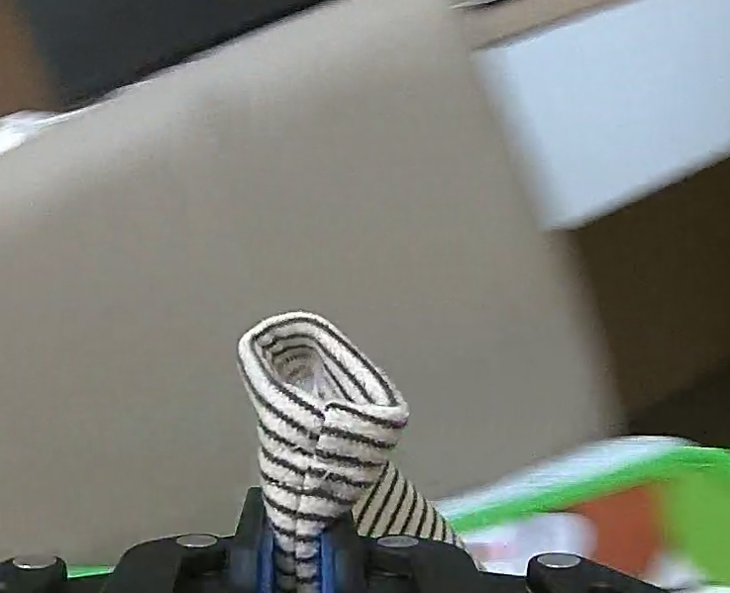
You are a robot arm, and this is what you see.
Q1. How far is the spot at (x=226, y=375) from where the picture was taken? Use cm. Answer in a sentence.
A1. Its depth is about 42.4 cm.

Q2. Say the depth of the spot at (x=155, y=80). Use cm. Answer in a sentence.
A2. I'd say 41.0 cm.

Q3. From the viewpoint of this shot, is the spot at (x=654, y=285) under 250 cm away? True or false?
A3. True.

